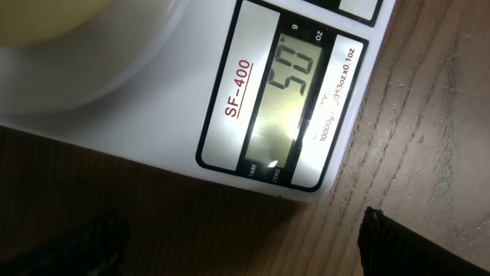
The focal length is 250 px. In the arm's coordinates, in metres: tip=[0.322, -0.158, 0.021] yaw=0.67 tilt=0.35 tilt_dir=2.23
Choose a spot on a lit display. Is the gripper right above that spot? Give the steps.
Lit display: pixel (294, 107)
Where the gripper would land: (243, 198)
Offset right in the picture ~ 0.021 m
Offset up in the picture ~ 0.046 m
Picture right, in the arm's axes = (cos(yaw), sin(yaw)) = (cos(0.67), sin(0.67)) = (0.784, 0.621)
Picture up, in the arm's axes = (-sin(yaw), cos(yaw)) = (-0.621, 0.784)
Move = offset right * picture right + offset up * picture up = 0.021 * (0.784, 0.621) + 0.046 * (-0.621, 0.784) = (-0.012, 0.049) m
Goal = tip + move = (0.322, -0.158) + (-0.012, 0.049) = (0.310, -0.109) m
Length of the move = sqrt((-0.012)**2 + 0.049**2) = 0.050 m
Lined up (within 0.02 m)? 0.050 >= 0.02, so no
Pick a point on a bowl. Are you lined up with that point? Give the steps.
Bowl: pixel (46, 22)
Where the gripper would land: (243, 198)
Offset right in the picture ~ -0.059 m
Offset up in the picture ~ 0.070 m
Picture right, in the arm's axes = (cos(yaw), sin(yaw)) = (cos(0.67), sin(0.67)) = (0.784, 0.621)
Picture up, in the arm's axes = (-sin(yaw), cos(yaw)) = (-0.621, 0.784)
Move = offset right * picture right + offset up * picture up = -0.059 * (0.784, 0.621) + 0.070 * (-0.621, 0.784) = (-0.090, 0.018) m
Goal = tip + move = (0.322, -0.158) + (-0.090, 0.018) = (0.232, -0.140) m
Length of the move = sqrt((-0.090)**2 + 0.018**2) = 0.092 m
Lined up (within 0.02 m)? 0.092 >= 0.02, so no
